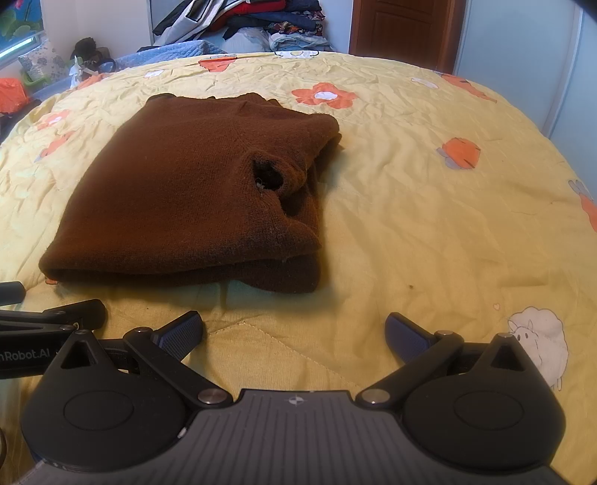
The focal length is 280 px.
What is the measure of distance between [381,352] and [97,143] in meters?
0.400

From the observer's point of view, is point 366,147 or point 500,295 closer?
point 500,295

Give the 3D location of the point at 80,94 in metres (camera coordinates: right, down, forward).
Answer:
(-0.553, -0.403, 0.468)

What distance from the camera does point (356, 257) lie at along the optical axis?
0.580ft

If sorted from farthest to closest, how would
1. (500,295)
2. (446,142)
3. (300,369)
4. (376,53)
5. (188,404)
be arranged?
(376,53), (446,142), (500,295), (300,369), (188,404)

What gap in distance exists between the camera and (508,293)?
15.5 centimetres

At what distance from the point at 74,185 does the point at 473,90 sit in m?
0.775

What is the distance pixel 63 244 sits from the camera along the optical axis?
0.483ft

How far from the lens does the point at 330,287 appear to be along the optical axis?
0.534 feet

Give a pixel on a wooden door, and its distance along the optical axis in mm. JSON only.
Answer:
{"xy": [403, 26], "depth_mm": 1675}

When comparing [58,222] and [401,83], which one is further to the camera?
[401,83]

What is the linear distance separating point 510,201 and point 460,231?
3.99 inches

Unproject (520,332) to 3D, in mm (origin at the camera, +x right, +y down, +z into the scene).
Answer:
(152, 55, 136)

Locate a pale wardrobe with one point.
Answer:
(522, 56)

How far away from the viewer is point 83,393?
0.046 m

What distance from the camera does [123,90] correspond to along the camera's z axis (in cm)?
41.9

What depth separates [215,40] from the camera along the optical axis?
142.9 cm

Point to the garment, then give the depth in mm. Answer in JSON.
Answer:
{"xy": [194, 194], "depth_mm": 153}

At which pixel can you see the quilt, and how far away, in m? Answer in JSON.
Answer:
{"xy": [428, 208], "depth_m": 0.206}

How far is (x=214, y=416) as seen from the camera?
0.051 meters

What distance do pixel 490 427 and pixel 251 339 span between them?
0.121m
